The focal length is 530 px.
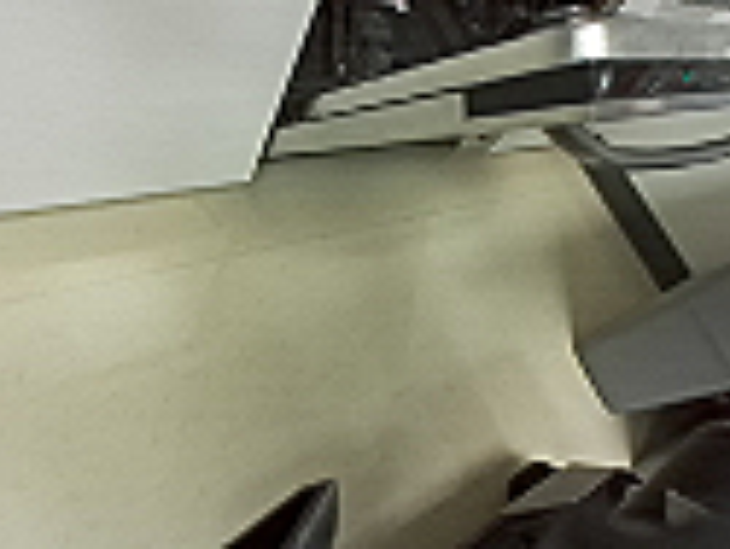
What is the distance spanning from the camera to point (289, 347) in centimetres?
99.9

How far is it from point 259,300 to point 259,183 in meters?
0.258

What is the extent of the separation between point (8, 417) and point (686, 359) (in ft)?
3.835

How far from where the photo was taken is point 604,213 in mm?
1612

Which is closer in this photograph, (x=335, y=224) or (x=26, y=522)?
(x=26, y=522)

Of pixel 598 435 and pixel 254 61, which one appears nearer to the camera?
pixel 254 61

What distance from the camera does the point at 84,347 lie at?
872 millimetres

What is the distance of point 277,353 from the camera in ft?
3.238

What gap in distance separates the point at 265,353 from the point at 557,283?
808 mm

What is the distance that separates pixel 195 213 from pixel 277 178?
19.8 cm

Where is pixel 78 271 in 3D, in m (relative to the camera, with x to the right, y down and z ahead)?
(-0.469, -0.005, 0.915)

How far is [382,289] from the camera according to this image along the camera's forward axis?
1.138m

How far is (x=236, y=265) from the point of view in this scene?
1.027m

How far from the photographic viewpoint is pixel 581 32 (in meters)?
0.401

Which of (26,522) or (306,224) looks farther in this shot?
(306,224)

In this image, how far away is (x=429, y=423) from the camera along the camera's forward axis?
1.046m

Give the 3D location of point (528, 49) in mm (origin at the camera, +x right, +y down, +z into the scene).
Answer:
(138, -190, 438)

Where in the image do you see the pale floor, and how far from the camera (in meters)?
(283,365), 0.981 meters
